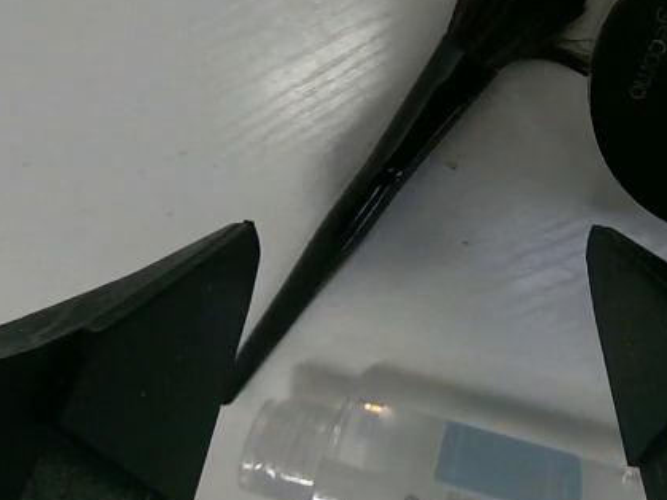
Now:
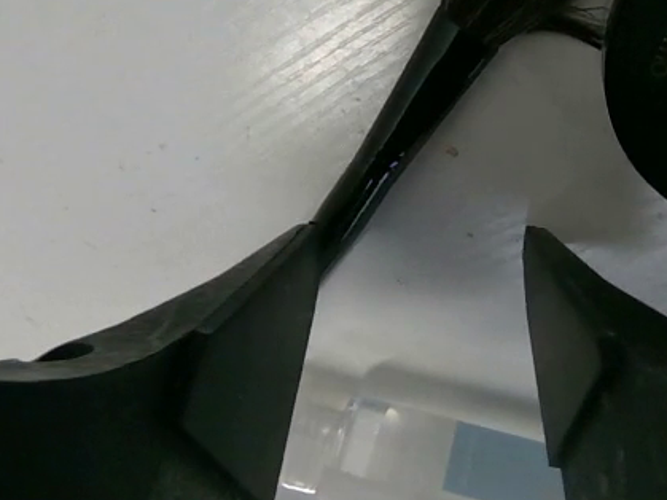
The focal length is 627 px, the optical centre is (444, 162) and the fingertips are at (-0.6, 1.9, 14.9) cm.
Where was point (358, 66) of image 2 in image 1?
[370, 84]
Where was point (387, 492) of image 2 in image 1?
[382, 483]
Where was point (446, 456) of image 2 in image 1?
[437, 450]
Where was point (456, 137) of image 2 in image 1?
[455, 152]
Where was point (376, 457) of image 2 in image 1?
[372, 451]
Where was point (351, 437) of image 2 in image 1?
[346, 433]
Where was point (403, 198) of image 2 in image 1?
[403, 208]
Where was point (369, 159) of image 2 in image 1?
[375, 170]
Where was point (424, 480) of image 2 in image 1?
[416, 471]
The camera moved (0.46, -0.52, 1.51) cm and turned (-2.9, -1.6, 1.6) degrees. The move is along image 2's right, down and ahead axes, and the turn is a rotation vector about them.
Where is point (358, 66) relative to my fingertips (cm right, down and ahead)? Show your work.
Match in image 1: (370, 84)
Lens distortion: small
Corrected for the turn = (370, 84) rotated by (2.9, 1.6, -1.6) degrees = (385, 54)
Parallax in x = 385 - 358 = 27 px
Pixels from centre = 385 - 444 = -59 px
Depth = (focal length * move right - pixels from centre * move ahead) / parallax = (627 * 0.46 - (-59) * 1.51) / 27 = (288.42 - (-89.09)) / 27 = 377.51 / 27 = 14.0 cm
Right of the camera = (x - centre x) * depth / focal length = (358 - 444) * 14.0 / 627 = -1.9 cm
Down from the camera = (y - centre y) * depth / focal length = (66 - 162) * 14.0 / 627 = -2.1 cm
Offset = (right, down, depth) - fingertips = (-1.9, -2.1, 14.0) - (-0.6, 1.9, 14.9) = (-1.3, -4.0, -0.9) cm
Is that point where the fingertips would close? no
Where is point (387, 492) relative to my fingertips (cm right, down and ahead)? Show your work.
Match in image 1: (382, 483)
Lens distortion: small
Corrected for the turn = (382, 483) rotated by (2.9, 1.6, -1.6) degrees = (409, 445)
Parallax in y = 445 - 492 = -47 px
Pixels from centre = 445 - 162 = 283 px
Depth = (focal length * move down - pixels from centre * move ahead) / parallax = (627 * (-0.52) - 283 * 1.51) / (-47) = (-326.04 - 427.33) / (-47) = -753.37 / (-47) = 16.0 cm
Right of the camera = (x - centre x) * depth / focal length = (387 - 444) * 16.0 / 627 = -1.5 cm
Down from the camera = (y - centre y) * depth / focal length = (492 - 162) * 16.0 / 627 = 8.4 cm
Offset = (right, down, depth) - fingertips = (-1.5, 8.4, 16.0) - (-0.6, 1.9, 14.9) = (-0.9, 6.5, 1.1) cm
Is that point where the fingertips would close? no
